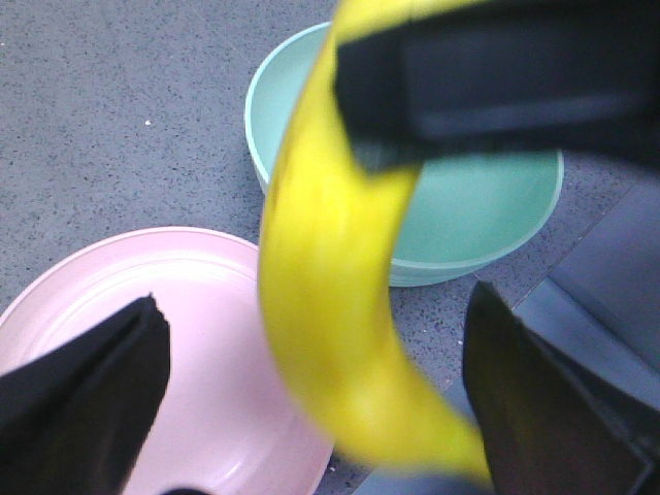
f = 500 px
Prompt: Between pixel (x=337, y=325) and pixel (x=175, y=415), which is nearer the lens?
Response: pixel (x=337, y=325)

Prompt: What distance separates pixel (x=110, y=55) from the camera?
Response: 43.5 cm

Prompt: What's the distance to pixel (x=458, y=314) from the camera position?
Response: 35.4 cm

Prompt: Need depth of pixel (x=69, y=122) from the camera.
Response: 39.2 cm

Prompt: Measure pixel (x=69, y=122) to pixel (x=175, y=415), straight line.
Response: 24.0 cm

